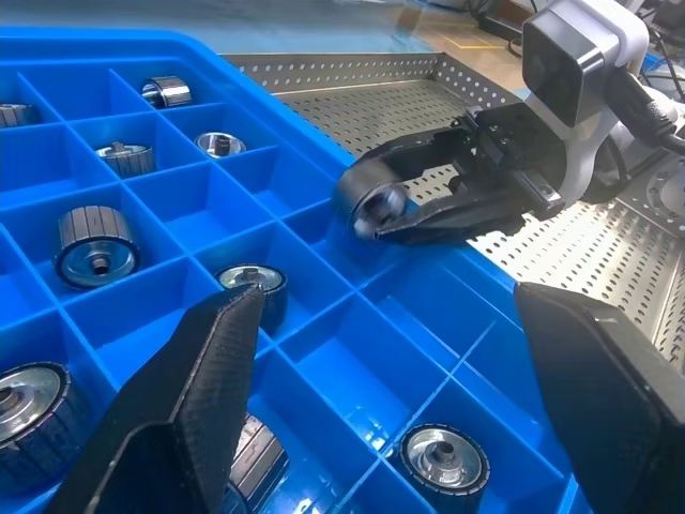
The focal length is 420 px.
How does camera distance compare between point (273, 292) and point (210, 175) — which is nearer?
point (273, 292)

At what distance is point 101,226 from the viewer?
0.572 ft

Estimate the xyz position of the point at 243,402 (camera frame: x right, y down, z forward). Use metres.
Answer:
(-0.020, 0.030, 0.087)

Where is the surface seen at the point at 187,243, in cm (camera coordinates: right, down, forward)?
(-8.2, -0.8, 22.5)

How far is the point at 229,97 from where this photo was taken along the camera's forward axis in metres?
0.272

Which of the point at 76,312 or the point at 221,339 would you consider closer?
the point at 221,339

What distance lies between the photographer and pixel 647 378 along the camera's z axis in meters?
0.062

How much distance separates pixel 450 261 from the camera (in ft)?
0.691

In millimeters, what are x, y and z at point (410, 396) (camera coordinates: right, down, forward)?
(32, 63, 190)

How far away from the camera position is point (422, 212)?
20.1 cm

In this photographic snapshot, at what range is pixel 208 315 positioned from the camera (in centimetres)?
7.8

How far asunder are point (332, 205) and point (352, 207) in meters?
0.019

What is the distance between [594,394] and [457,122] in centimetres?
18.9

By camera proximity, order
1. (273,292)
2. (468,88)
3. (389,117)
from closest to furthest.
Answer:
(273,292) < (389,117) < (468,88)

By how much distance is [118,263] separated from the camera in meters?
0.181

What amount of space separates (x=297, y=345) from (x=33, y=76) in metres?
0.211

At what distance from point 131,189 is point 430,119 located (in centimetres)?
41.1

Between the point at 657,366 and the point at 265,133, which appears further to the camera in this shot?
the point at 265,133

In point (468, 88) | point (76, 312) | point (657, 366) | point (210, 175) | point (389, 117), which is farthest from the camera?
point (468, 88)

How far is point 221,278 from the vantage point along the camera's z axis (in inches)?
7.58

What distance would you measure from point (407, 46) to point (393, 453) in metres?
0.711

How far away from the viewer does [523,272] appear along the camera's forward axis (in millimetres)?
339

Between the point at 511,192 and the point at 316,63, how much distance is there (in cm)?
33.6
